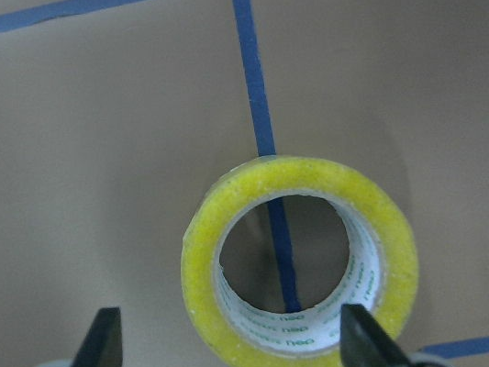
Q: Distance the end effector must still advance to come level with the tape seen at (282, 350) (centimeters)?
A: ~4.7 cm
Q: Please say if the tape seen at (282, 350) is on the left or right of the tool.
A: right
Q: To line the tool tip up with the tape seen at (282, 350), do you move up or down in the image?
A: down
